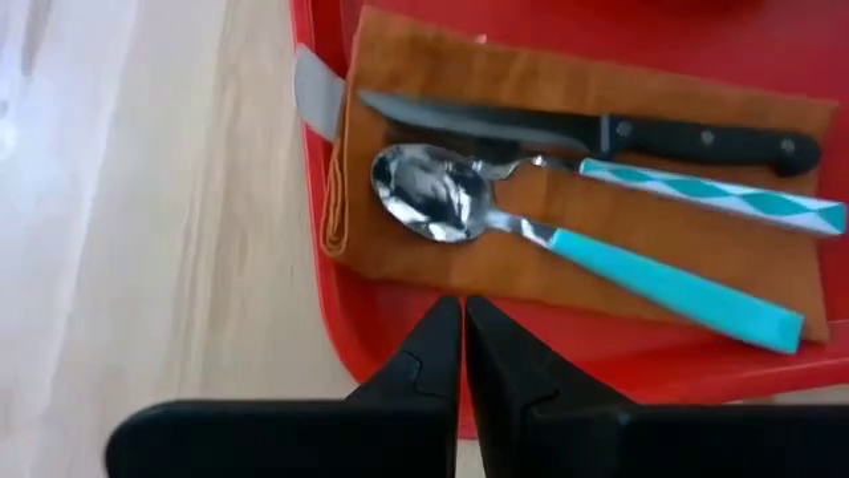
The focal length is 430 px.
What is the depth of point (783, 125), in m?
0.211
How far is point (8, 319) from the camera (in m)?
0.194
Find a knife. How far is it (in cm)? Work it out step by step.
Pixel: (711, 145)
Endpoints: (374, 109), (818, 157)
Size in the image = sqrt((818 - 374)^2 + (157 - 109)^2) = 447 px
Physical size ≈ 21.0 cm
Depth = focal length * physical size / size in the image = 430 * 21.0 / 447 = 20.2 cm
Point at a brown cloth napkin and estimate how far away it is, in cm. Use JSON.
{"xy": [419, 60], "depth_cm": 20.3}
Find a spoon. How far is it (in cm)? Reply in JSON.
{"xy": [434, 193], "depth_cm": 19.2}
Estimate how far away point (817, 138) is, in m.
0.207
